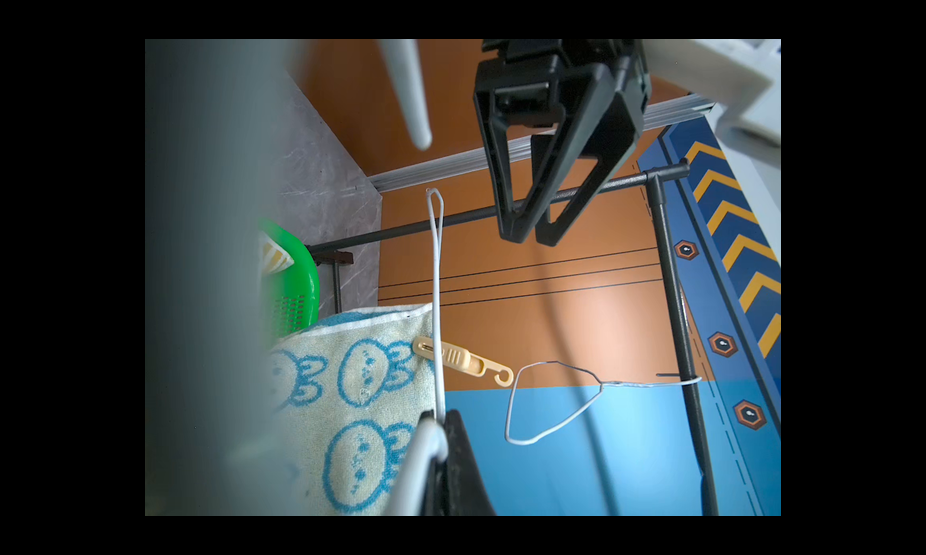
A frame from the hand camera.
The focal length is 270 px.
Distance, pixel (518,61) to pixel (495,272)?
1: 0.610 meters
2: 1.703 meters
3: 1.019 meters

1

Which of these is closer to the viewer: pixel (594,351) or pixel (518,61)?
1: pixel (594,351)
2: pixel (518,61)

2

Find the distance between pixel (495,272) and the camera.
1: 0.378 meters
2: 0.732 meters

2

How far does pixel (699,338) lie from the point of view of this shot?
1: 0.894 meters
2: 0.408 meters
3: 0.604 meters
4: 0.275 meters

3

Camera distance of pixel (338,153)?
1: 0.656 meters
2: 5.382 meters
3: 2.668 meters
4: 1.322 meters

1

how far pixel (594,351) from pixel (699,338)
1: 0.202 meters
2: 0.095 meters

1

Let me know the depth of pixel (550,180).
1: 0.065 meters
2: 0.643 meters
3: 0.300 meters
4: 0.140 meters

4

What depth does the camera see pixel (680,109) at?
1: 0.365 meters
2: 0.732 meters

2

